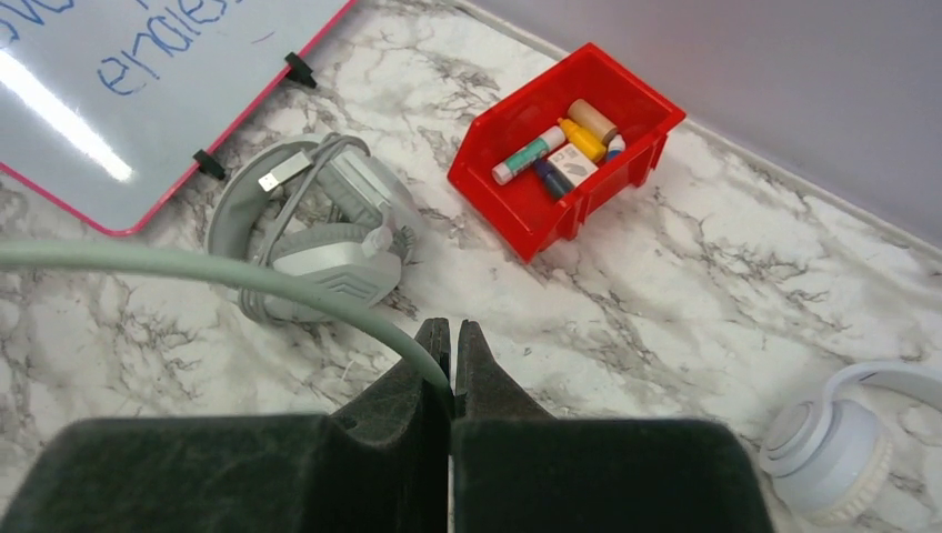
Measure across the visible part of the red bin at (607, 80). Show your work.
Actual span ≈ 18.5 cm
Opposite edges: (480, 212), (645, 84)
Span in pixels = √((645 - 480)² + (212 - 84)²) = 209 px
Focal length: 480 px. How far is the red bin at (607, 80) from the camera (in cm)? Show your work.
Distance = focal length × actual span / span in pixels = 480 × 18.5 / 209 = 42.5 cm
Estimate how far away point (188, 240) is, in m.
0.50
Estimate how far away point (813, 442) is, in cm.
30.4
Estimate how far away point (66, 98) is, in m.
0.45
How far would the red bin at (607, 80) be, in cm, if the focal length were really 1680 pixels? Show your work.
Distance = focal length × actual span / span in pixels = 1680 × 18.5 / 209 = 148.7 cm
